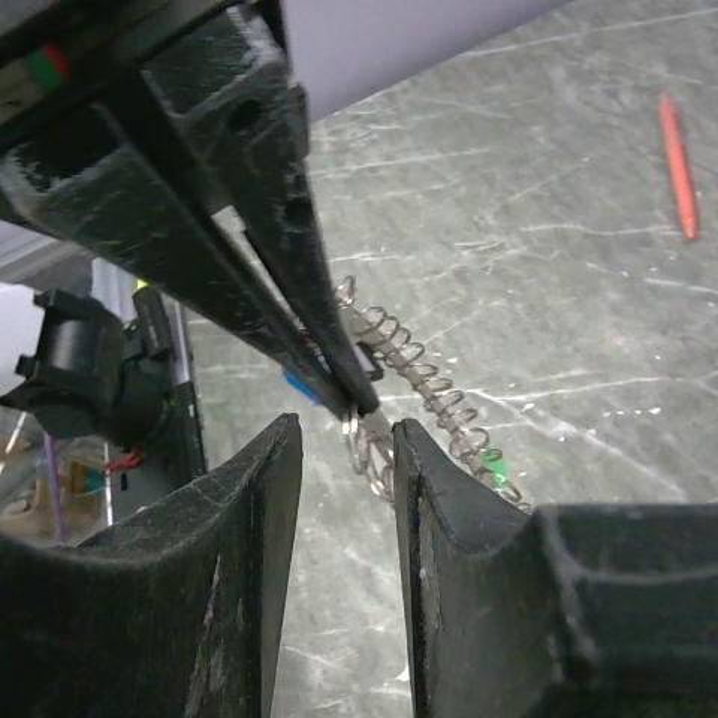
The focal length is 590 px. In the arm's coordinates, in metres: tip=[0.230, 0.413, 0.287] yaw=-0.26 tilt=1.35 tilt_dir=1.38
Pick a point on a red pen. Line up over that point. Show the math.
Red pen: at (678, 165)
Going straight down, the gripper lands at: (487, 559)
Gap right in the picture ≈ 0.173 m
Gap up in the picture ≈ 0.287 m
Picture right, in the arm's axes = (cos(yaw), sin(yaw)) = (cos(-0.26), sin(-0.26)) = (0.966, -0.257)
Picture up, in the arm's axes = (-sin(yaw), cos(yaw)) = (0.257, 0.966)
Move = gap right × picture right + gap up × picture up = 0.173 × (0.966, -0.257) + 0.287 × (0.257, 0.966) = (0.241, 0.233) m
Goal = tip + move = (0.230, 0.413) + (0.241, 0.233) = (0.471, 0.646) m
Length of the move = √(0.241² + 0.233²) = 0.335 m
Lined up before moving (within 0.02 m)? 0.335 ≥ 0.02, so no
